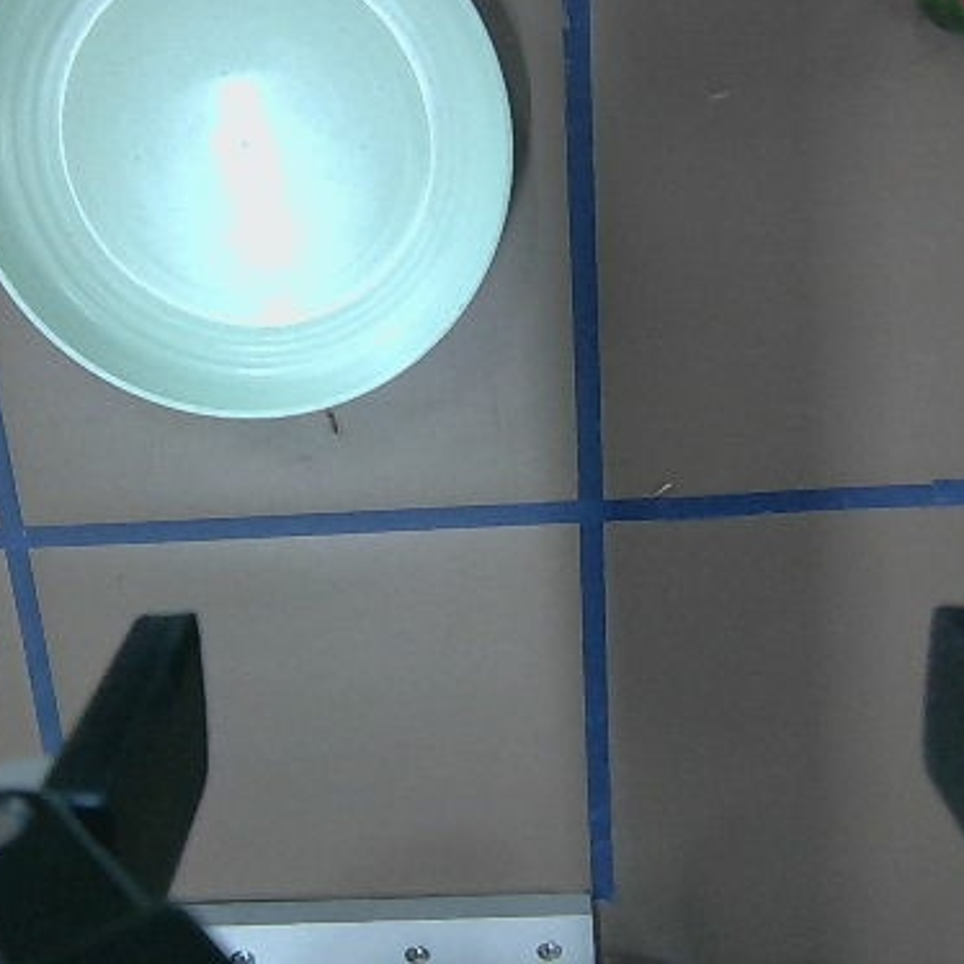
how much to move the arm left or right and up or down so it lines up with the plate at pixel 235,132
(in millimeters) 106 mm left and 55 mm up.
Along the approach direction, how far is the plate at pixel 235,132 past the fingertips? (in millimeters) 295 mm.
